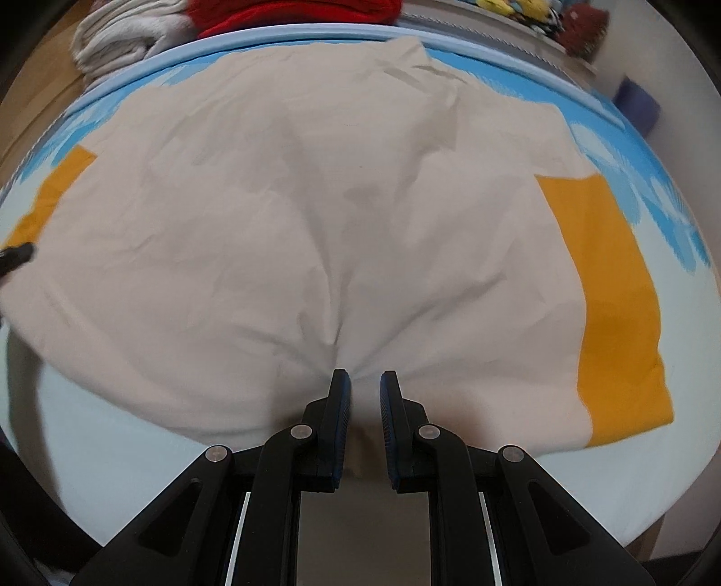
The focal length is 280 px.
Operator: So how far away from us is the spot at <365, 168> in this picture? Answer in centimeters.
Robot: About 15.1 cm
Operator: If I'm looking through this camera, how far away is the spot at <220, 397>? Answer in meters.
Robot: About 0.113 m
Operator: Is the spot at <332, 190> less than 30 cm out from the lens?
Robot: Yep
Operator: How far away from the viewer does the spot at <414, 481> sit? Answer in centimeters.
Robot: About 6.7 cm
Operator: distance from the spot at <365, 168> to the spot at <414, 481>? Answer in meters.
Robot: About 0.157 m
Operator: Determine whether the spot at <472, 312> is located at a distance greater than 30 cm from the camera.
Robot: Nope
